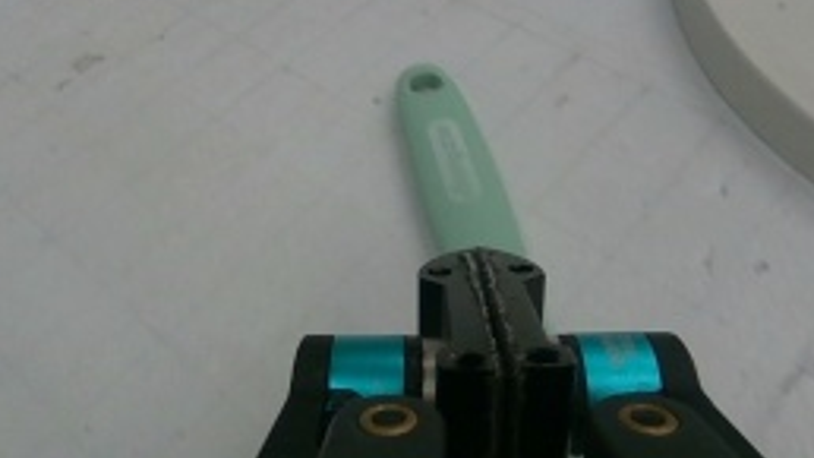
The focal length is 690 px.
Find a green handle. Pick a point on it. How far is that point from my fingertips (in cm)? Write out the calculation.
Where the fingertips would meet: at (458, 323), depth ≈ 11.2 cm
Green handle: at (452, 168), depth ≈ 15.0 cm
Forward = object depth - fingertip depth = 15.0 - 11.2 = 3.8 cm
Right of the fingertips ≈ 0.2 cm
Down from the fingertips ≈ -3.1 cm
Distance = √(forward² + right² + down²) = √(3.8² + 0.2² + (-3.1)²) = 4.9 cm
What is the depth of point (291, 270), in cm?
14.5
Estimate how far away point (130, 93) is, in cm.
17.9
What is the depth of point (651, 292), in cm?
13.5
